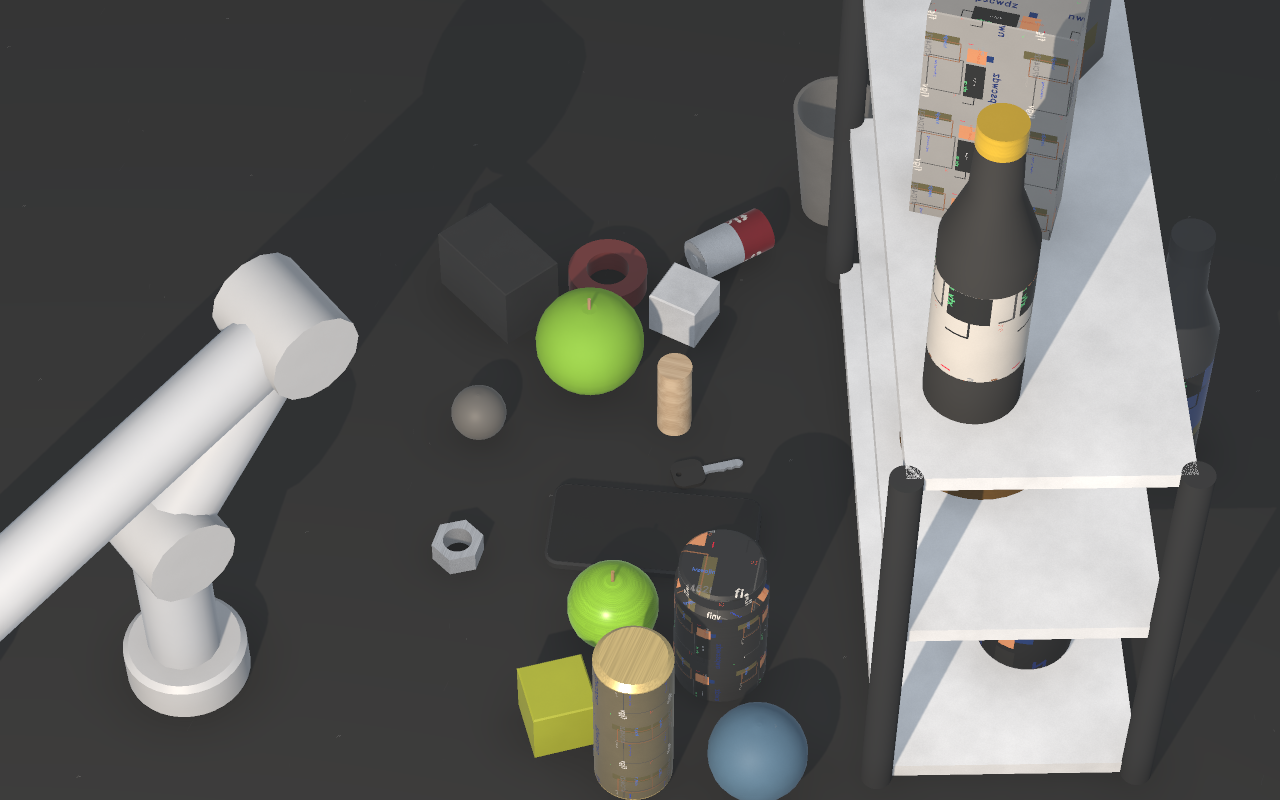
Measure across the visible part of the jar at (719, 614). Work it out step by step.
Physical size ≈ 6.2 cm
Edge pixels: (674, 614), (767, 616)
Apparent size = √((767 - 674)² + (616 - 614)²) = 93 px
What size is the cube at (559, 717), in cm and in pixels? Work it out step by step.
Physical size ≈ 6.0 cm
Edge pixels: (547, 662), (567, 749)
Apparent size = √((567 - 547)² + (749 - 662)²) = 89 px
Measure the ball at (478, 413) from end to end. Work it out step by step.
Physical size ≈ 3.9 cm
Edge pixels: (478, 385), (478, 439)
Apparent size = 439 - 385 = 54 px
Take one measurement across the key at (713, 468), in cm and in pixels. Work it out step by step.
Physical size ≈ 5.1 cm
Edge pixels: (672, 477), (742, 463)
Apparent size = √((742 - 672)² + (477 - 463)²) = 71 px
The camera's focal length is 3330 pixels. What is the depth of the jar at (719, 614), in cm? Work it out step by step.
Depth = focal length · physical size / apparent size = 3330 · 6.2 / 93 = 222.0 cm
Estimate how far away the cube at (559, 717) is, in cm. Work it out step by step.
Depth = focal length · physical size / apparent size = 3330 · 6.0 / 89 = 224.5 cm
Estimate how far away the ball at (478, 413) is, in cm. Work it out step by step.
Depth = focal length · physical size / apparent size = 3330 · 3.9 / 54 = 240.5 cm
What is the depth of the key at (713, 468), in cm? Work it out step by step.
Depth = focal length · physical size / apparent size = 3330 · 5.1 / 71 = 239.2 cm
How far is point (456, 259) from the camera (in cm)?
246.4
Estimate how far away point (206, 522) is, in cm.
213.3
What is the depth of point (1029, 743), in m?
2.236
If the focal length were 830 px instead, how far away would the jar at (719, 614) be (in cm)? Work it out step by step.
Depth = focal length · physical size / apparent size = 830 · 6.2 / 93 = 55.3 cm
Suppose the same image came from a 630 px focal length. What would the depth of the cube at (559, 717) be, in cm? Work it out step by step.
Depth = focal length · physical size / apparent size = 630 · 6.0 / 89 = 42.5 cm
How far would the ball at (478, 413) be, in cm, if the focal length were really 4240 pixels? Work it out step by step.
Depth = focal length · physical size / apparent size = 4240 · 3.9 / 54 = 306.2 cm
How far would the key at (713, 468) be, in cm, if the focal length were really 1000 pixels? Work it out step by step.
Depth = focal length · physical size / apparent size = 1000 · 5.1 / 71 = 71.8 cm
